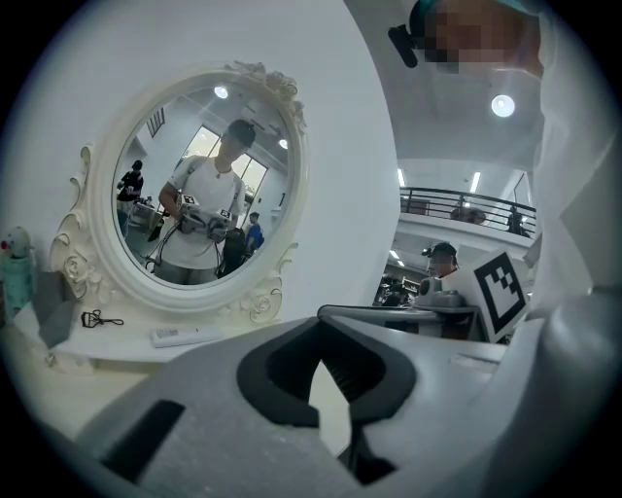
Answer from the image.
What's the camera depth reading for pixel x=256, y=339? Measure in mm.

Approx. 74 mm.

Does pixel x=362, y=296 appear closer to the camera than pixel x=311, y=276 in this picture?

No.

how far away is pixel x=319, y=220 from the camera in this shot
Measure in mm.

Approx. 577 mm.

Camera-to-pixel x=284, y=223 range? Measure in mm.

Approx. 446 mm.

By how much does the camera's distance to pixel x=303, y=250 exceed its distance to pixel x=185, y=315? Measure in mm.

Approx. 277 mm.

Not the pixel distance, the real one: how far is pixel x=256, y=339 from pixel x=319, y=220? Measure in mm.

Approx. 530 mm.

